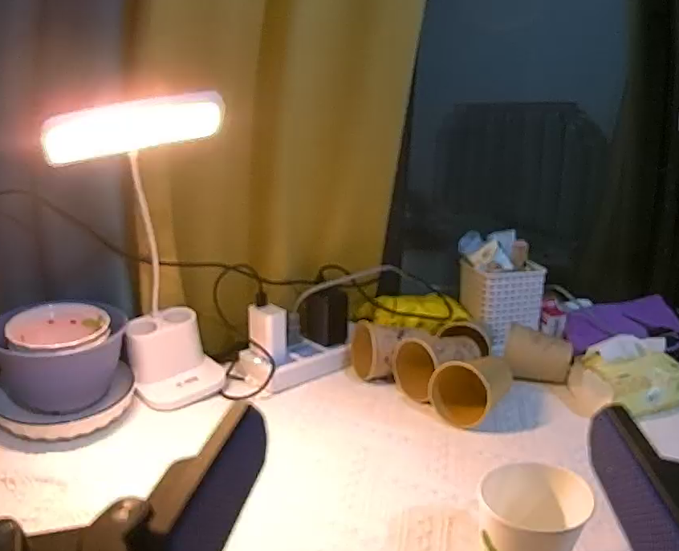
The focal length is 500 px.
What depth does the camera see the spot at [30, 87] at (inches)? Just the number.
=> 17.9
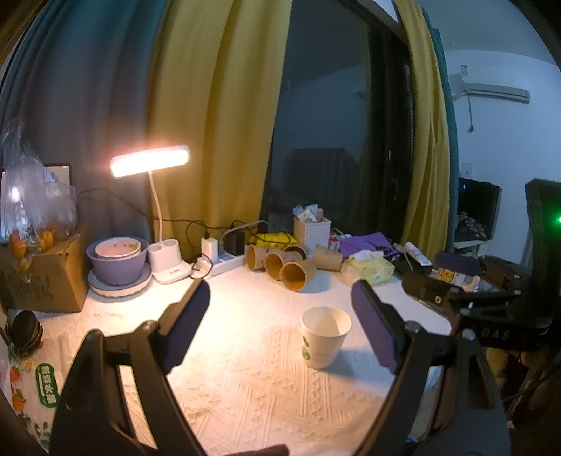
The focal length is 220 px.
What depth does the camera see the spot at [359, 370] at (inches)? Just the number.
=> 10.2
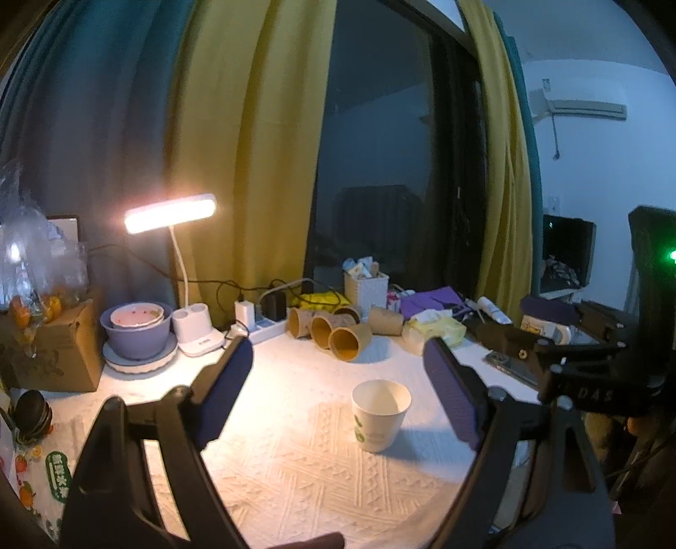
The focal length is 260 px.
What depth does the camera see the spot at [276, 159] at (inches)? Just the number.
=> 20.9
